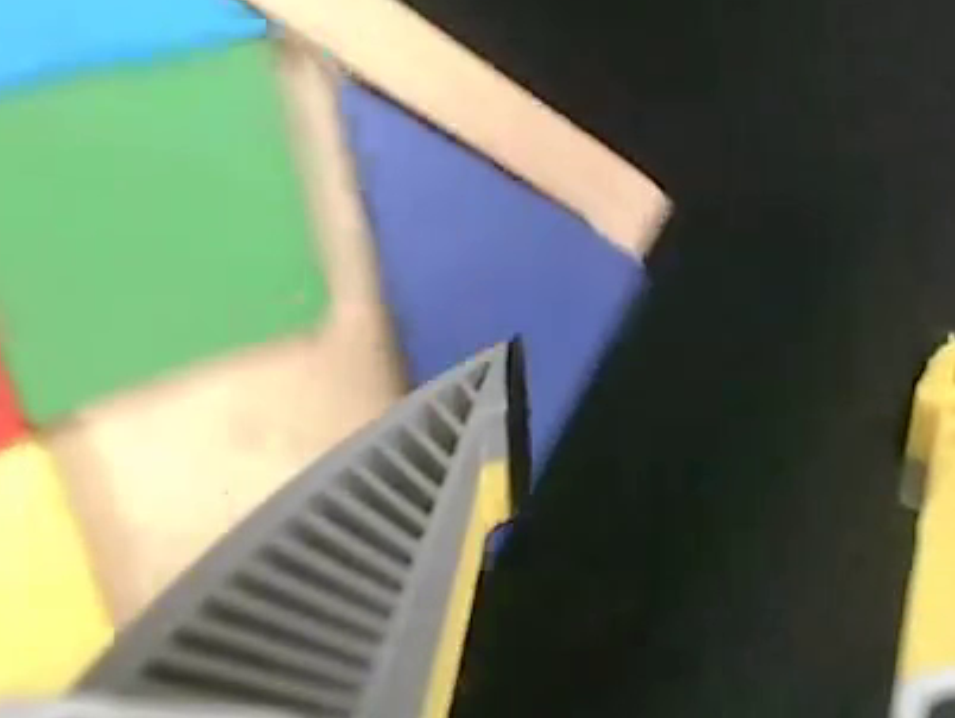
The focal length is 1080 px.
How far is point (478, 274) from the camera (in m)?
0.15
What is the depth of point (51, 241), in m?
0.12
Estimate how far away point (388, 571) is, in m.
0.09
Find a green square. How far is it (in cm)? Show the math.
Location: (129, 203)
Endpoints: (98, 75), (163, 370)
Size in pixels = √((163 - 98)² + (370 - 75)²) = 302 px
Actual size ≈ 3.5 cm
Distance from the camera = focal length × actual size / size in pixels = 1080 × 3.5 / 302 = 12.5 cm
